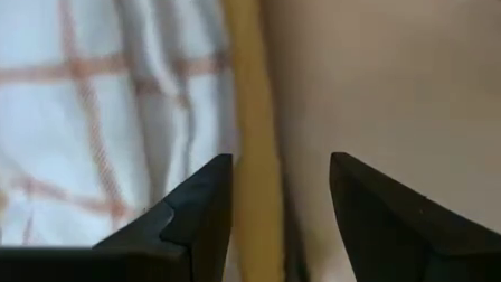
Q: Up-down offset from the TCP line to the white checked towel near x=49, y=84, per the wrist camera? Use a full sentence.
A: Looking through the wrist camera, the vertical separation between the gripper's forward line and the white checked towel is 0.012 metres up.
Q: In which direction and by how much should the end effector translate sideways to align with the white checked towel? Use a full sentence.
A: Lining my fingers up with the white checked towel takes a sideways move of 0.094 metres to the left.
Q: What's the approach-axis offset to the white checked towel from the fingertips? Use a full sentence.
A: The approach depth from the fingertips to the white checked towel is about 0.047 metres.
